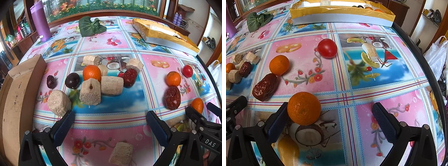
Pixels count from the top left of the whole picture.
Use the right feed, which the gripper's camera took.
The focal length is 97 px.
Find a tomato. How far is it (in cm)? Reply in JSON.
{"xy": [327, 48], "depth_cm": 14.0}
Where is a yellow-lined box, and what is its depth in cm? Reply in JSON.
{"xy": [343, 13], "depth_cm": 20.0}
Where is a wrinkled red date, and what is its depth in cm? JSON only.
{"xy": [265, 86], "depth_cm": 10.5}
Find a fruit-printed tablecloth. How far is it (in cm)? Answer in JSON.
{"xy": [381, 76], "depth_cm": 13.8}
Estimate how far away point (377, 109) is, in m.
0.094
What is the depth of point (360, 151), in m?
0.082
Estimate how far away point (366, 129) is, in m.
0.097
